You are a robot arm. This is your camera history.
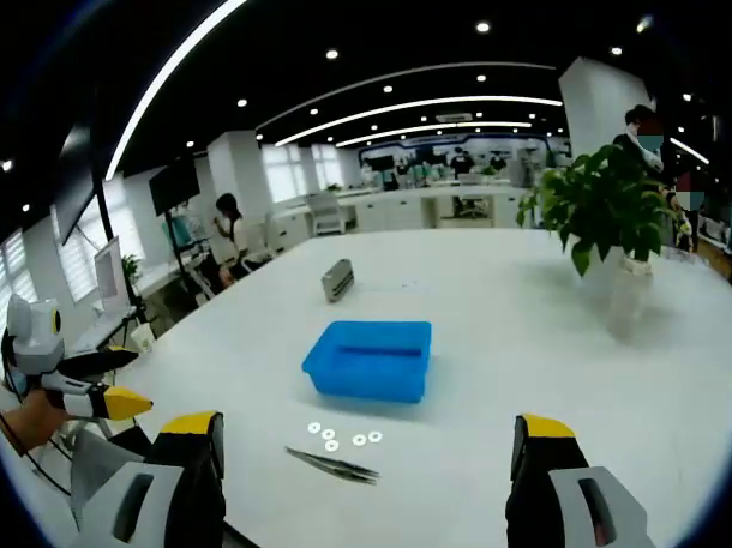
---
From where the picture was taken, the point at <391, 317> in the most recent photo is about 48.1 cm away.
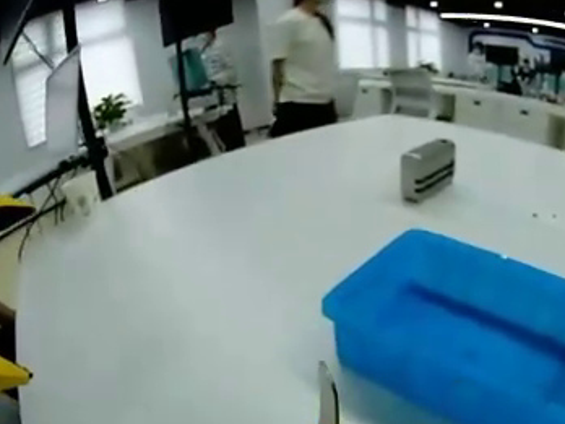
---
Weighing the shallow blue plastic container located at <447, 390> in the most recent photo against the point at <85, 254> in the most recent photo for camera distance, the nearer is the shallow blue plastic container located at <447, 390> in the most recent photo.
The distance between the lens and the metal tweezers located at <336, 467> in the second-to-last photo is 21.7 cm.
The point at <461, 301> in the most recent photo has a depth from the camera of 23.3 cm.
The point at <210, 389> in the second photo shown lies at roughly 20.6 cm from the camera.
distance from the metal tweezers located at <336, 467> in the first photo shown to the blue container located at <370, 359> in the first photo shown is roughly 18.3 cm
